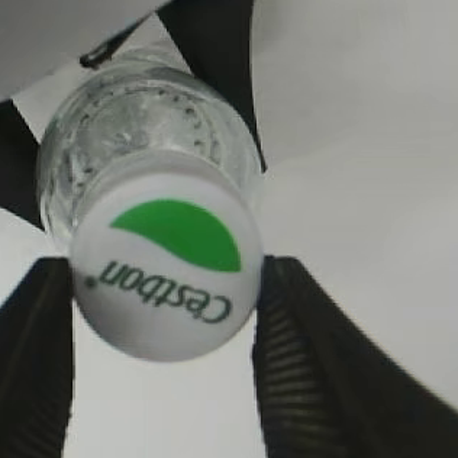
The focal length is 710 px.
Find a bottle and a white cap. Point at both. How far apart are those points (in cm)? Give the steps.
Bottle: at (150, 163), depth ≈ 11.9 cm
White cap: at (165, 245), depth ≈ 11.1 cm
Gap in the image plane ≈ 1.3 cm
Depth gap = 11.9 − 11.1 = 0.8 cm
Distance = √(gap in the image plane² + depth gap²) = √(1.3² + 0.8²) = 1.5 cm
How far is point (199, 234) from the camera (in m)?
0.11
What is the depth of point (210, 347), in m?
0.12
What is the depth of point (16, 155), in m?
0.20
